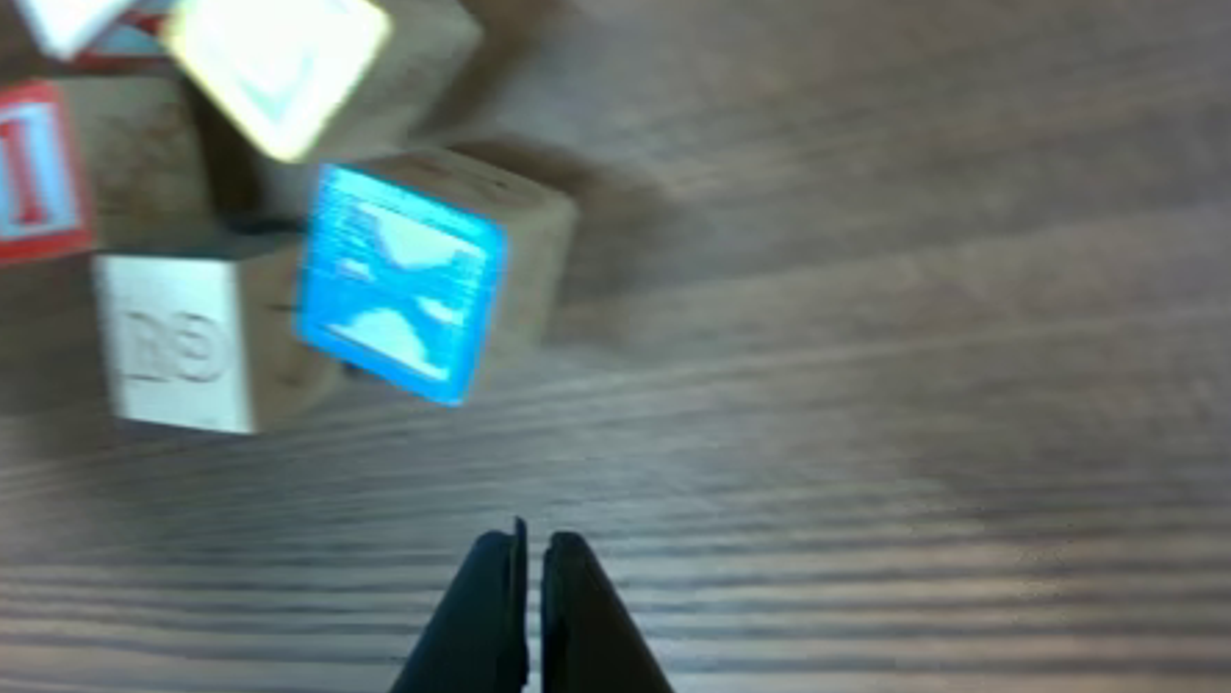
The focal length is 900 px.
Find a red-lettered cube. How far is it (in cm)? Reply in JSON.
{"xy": [76, 153], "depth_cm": 15.3}
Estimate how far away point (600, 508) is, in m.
0.16
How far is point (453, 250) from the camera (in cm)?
12.7
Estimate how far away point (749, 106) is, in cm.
13.8
